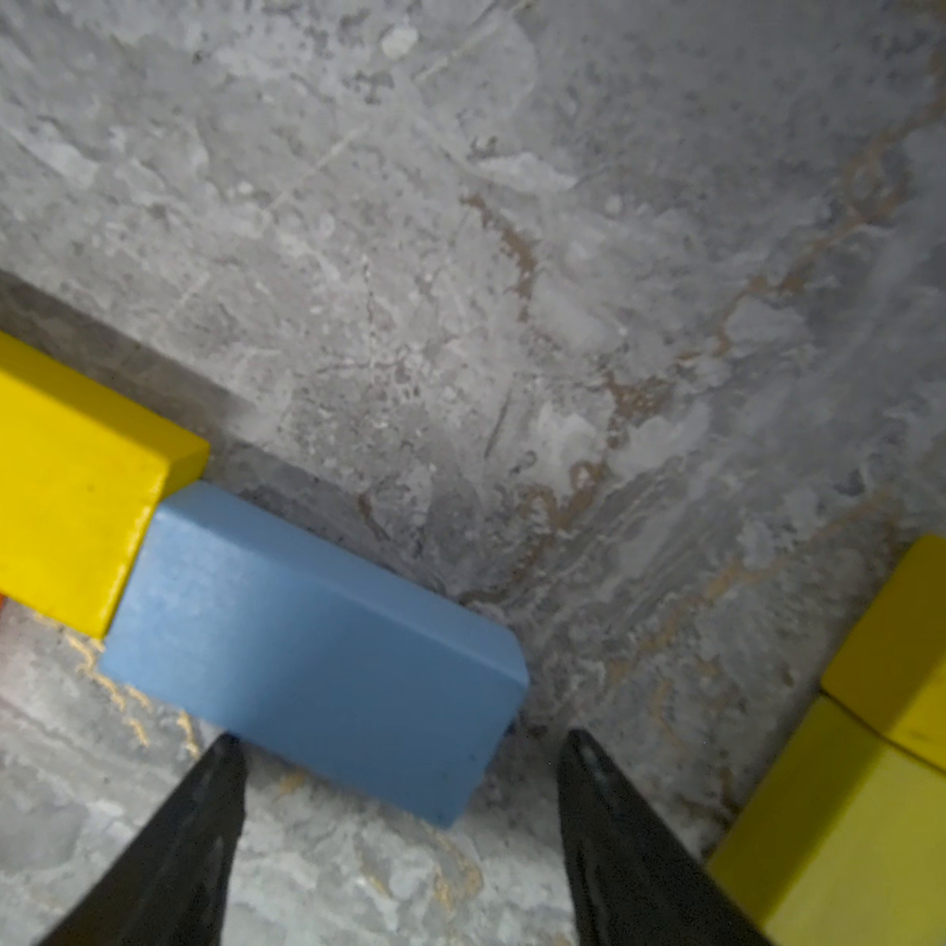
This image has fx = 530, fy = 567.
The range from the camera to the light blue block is eight centimetres.
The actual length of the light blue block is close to six centimetres.
